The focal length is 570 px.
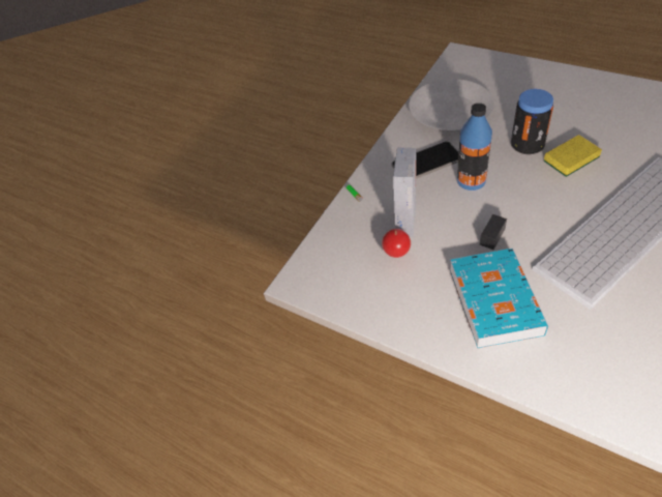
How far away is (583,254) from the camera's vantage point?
1112 millimetres

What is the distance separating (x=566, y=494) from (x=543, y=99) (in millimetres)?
1090

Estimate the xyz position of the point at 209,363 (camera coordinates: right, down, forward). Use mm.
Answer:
(-427, 405, 1991)

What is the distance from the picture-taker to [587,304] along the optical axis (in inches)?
41.31

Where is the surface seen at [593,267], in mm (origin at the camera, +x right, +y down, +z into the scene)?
(504, 37, 1089)

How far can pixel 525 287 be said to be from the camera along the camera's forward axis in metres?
1.058

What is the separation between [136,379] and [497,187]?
1405 millimetres

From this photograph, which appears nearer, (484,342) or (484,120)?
(484,342)

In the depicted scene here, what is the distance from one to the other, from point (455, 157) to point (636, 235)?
0.423m

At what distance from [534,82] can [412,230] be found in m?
0.623

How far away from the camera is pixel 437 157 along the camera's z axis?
4.420 ft

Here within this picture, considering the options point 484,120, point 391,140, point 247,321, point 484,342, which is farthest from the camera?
point 247,321

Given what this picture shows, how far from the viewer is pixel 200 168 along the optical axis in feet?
8.751

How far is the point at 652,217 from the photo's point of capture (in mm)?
1149

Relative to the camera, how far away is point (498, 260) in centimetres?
110.5

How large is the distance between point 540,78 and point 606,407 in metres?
0.923

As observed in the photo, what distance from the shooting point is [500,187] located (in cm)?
127.3

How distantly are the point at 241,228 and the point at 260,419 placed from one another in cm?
85.8

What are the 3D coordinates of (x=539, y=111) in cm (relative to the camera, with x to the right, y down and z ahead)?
(45.2, -29.7, 123.1)

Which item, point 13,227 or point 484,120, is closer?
point 484,120

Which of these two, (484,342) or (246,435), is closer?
(484,342)

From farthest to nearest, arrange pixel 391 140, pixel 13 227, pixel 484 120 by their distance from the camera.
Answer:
pixel 13 227 > pixel 391 140 > pixel 484 120

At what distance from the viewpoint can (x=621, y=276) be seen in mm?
1073
